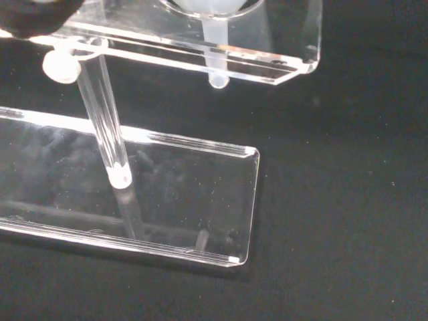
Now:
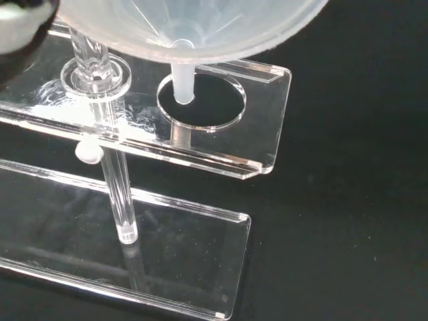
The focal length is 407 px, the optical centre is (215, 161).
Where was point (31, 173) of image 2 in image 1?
[0, 115]
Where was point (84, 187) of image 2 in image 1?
[65, 127]
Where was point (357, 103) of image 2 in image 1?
[367, 17]
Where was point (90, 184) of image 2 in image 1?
[72, 123]
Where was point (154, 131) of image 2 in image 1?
[147, 23]
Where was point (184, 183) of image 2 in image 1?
[180, 118]
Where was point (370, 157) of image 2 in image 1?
[386, 77]
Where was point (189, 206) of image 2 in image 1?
[187, 143]
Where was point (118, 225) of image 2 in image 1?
[108, 167]
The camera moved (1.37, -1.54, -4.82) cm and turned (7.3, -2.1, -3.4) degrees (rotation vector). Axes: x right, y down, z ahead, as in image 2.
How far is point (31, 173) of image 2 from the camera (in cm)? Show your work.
Same point in image 1: (0, 115)
Lens distortion: small
With the camera's turn undone = (0, 115) rotated by (-7.3, 2.1, 3.4) degrees = (22, 156)
Shift in y = 156 − 173 = -17 px
Pixels from centre = 156 − 161 = -5 px
Depth = (focal length × move down − pixels from centre × move ahead) / shift = (407 × (-1.54) − (-5) × (-4.82)) / (-17) = (-626.78 − 24.1) / (-17) = -650.88 / (-17) = 38.3 cm
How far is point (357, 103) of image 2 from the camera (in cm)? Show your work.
Same point in image 1: (367, 17)
Lens distortion: small
With the camera's turn undone = (367, 17) rotated by (-7.3, 2.1, 3.4) degrees = (385, 81)
Shift in x = 385 − 357 = 28 px
Pixels from centre = 385 − 215 = 170 px
Depth = (focal length × move right − pixels from centre × move ahead) / shift = (407 × 1.37 − 170 × (-4.82)) / 28 = (557.59 − (-819.4)) / 28 = 1376.99 / 28 = 49.2 cm
